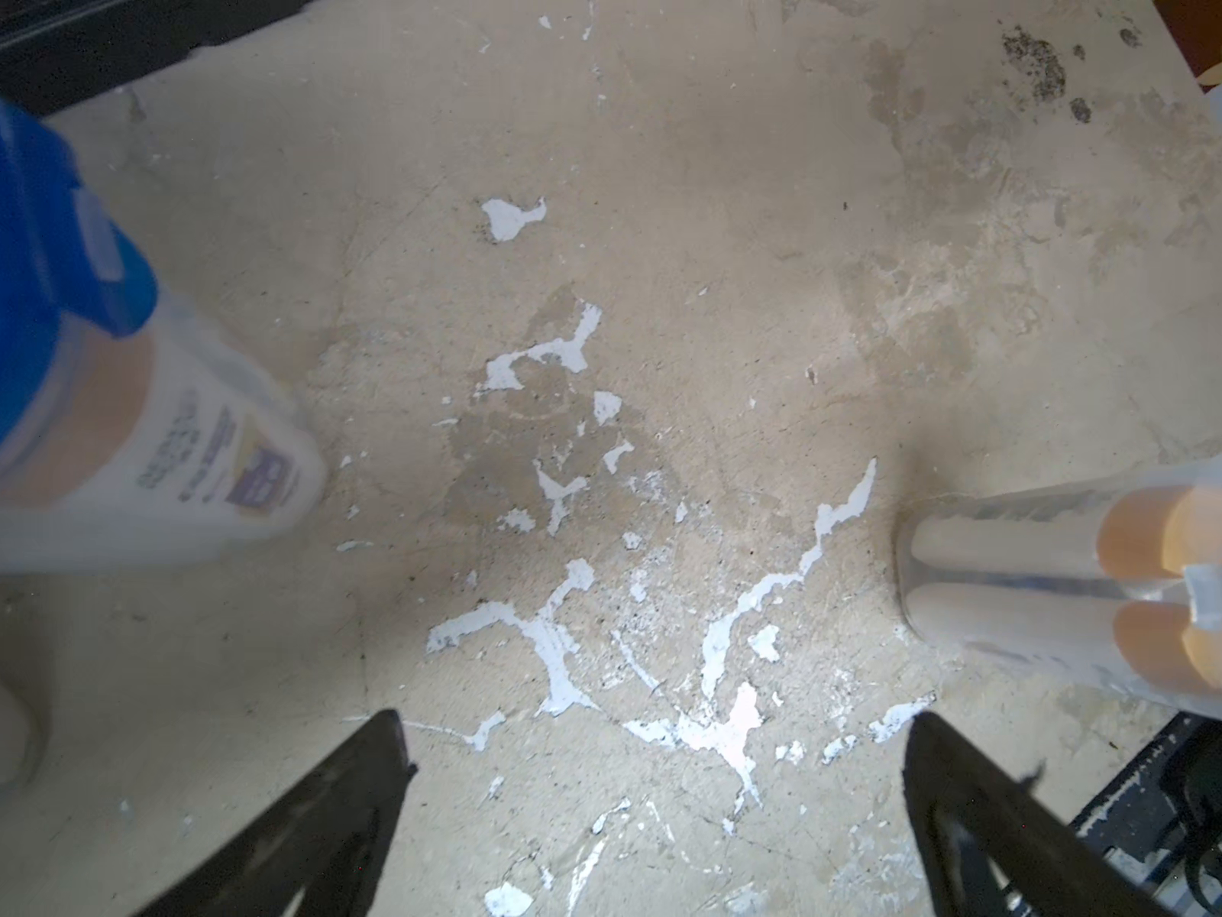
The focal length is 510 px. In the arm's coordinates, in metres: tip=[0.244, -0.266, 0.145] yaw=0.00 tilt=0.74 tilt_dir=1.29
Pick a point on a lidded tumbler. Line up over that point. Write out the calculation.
Lidded tumbler: at (108, 429)
Going straight down, the gripper lands at: (581, 654)
Offset right in the image ≈ -0.106 m
Offset up in the image ≈ 0.056 m
Image right, in the arm's axes = (cos(yaw), sin(yaw)) = (cos(0.00), sin(0.00)) = (1.000, 0.000)
Image up, in the arm's axes = (-sin(yaw), cos(yaw)) = (0.000, 1.000)
Move = offset right × image right + offset up × image up = -0.106 × (1.000, 0.000) + 0.056 × (0.000, 1.000) = (-0.106, 0.056) m
Goal = tip + move = (0.244, -0.266) + (-0.106, 0.056) = (0.138, -0.210) m
Length of the move = √((-0.106)² + 0.056²) = 0.120 m
Lined up before moving (within 0.02 m)? 0.120 ≥ 0.02, so no
